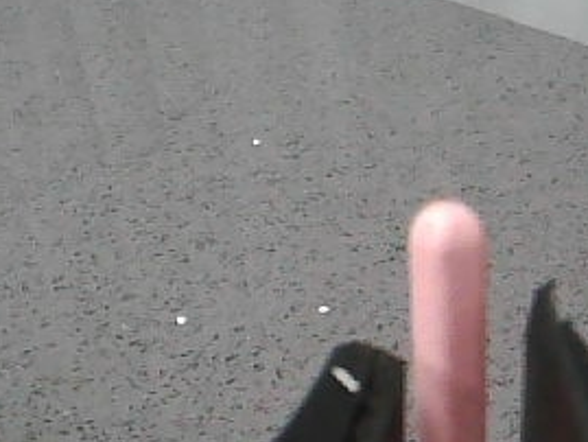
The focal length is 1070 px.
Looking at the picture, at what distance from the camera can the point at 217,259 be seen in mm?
528

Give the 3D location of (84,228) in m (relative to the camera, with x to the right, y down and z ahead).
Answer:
(-0.104, 0.003, 0.563)

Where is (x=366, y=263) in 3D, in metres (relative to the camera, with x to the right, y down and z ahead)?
(0.034, 0.020, 0.514)

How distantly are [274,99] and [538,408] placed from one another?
57.0 centimetres

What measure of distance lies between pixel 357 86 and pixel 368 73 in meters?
0.018

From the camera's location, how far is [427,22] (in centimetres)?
74.0

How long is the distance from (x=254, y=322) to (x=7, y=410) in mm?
103

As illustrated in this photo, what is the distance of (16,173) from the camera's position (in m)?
0.615

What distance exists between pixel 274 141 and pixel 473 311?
1.730ft

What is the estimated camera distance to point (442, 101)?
2.100 feet

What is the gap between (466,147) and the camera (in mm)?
594

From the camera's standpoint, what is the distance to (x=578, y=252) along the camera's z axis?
504 mm

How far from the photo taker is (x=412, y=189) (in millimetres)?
563

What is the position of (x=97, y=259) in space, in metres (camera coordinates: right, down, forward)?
(-0.093, 0.017, 0.540)

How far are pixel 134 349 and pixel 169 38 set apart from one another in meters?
0.328

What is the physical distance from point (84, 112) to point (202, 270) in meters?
0.190

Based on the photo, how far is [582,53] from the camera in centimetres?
68.1

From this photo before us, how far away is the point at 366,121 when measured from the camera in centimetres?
62.8
